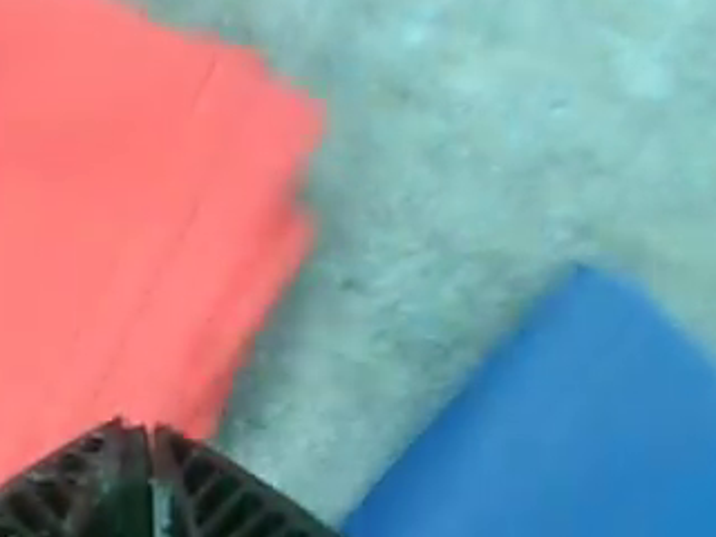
**Measure how far point column 464, row 19 and the blue shirt at column 623, row 468 are from each other.**
0.07 metres

**Which is the more distant of point column 128, row 83 and point column 368, row 345?**
point column 368, row 345

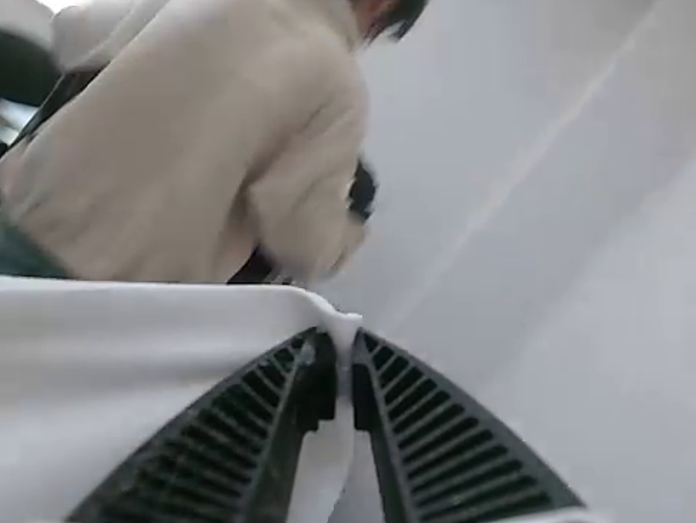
**Measure how far point column 443, row 496 and point column 653, row 506 are from each other.**
0.99 metres

**Which is the more distant of point column 421, row 328 and point column 653, row 506?**
point column 421, row 328

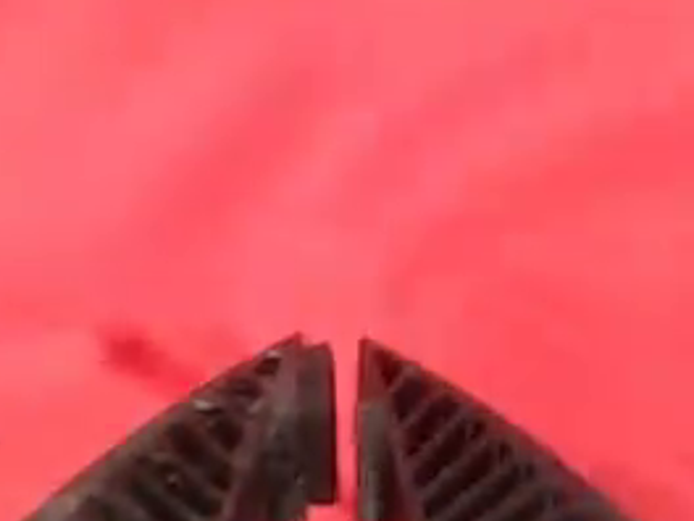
**Measure how far point column 600, row 256 and point column 3, row 330 are from each other.**
0.08 metres

